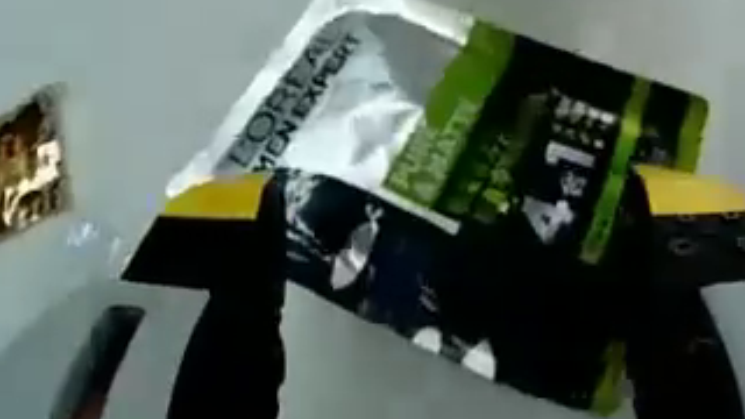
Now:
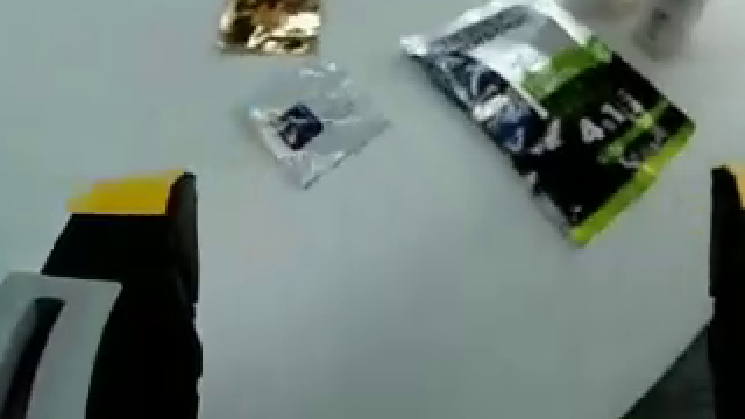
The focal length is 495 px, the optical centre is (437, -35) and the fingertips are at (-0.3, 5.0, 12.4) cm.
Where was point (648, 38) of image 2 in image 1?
out of view
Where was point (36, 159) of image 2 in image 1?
out of view
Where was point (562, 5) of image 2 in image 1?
out of view
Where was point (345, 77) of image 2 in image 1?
[112, 238]
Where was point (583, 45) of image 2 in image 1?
[463, 42]
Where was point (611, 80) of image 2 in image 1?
[531, 88]
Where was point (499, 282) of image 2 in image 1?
out of view
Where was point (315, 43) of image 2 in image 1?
[64, 189]
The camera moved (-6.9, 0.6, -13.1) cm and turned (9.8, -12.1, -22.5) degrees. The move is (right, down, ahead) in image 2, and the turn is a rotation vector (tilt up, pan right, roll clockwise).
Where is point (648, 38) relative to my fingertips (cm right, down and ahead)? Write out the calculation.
In image 1: out of view, so can't triangulate
Estimated depth ≈ 31.2 cm
Right of the camera ≈ 14.3 cm
Down from the camera ≈ 4.9 cm
From the fingertips = (right, down, depth) - fingertips = (14.3, 4.9, 31.2) - (-0.3, 5.0, 12.4) = (14.6, -0.1, 18.8) cm
Between the fingers? no
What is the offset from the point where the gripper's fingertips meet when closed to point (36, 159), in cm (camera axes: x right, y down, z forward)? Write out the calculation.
In image 1: out of view, so can't triangulate
Estimated depth ≈ 18.8 cm
Right of the camera ≈ -22.2 cm
Down from the camera ≈ 10.7 cm
From the fingertips = (right, down, depth) - fingertips = (-22.2, 10.7, 18.8) - (-0.3, 5.0, 12.4) = (-21.9, 5.7, 6.4) cm
Between the fingers? no
